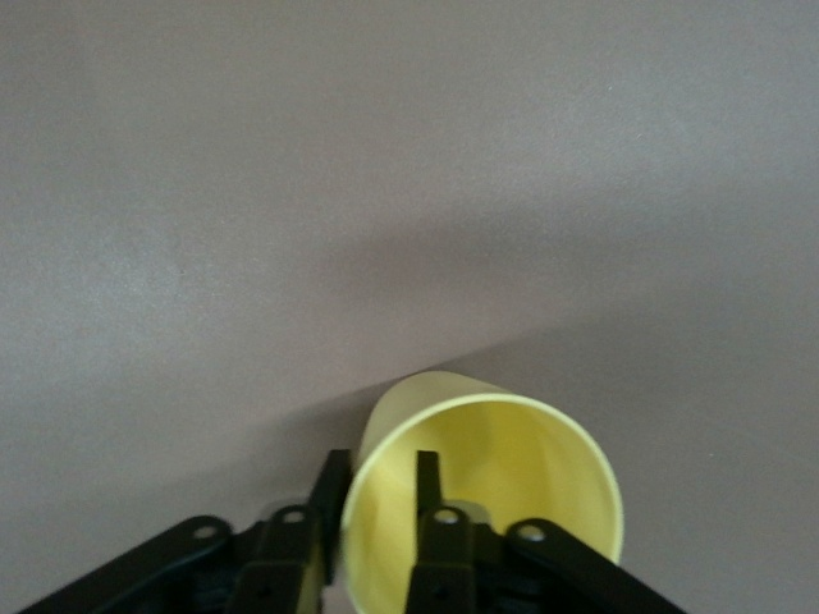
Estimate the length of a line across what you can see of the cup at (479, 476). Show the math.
Actual size: about 7.2 cm
Endpoints: (345, 508), (599, 448)
Apparent size = sqrt((599 - 345)^2 + (508 - 448)^2) = 261 px
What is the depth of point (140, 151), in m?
0.19
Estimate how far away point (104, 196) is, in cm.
18.6
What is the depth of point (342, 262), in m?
0.20
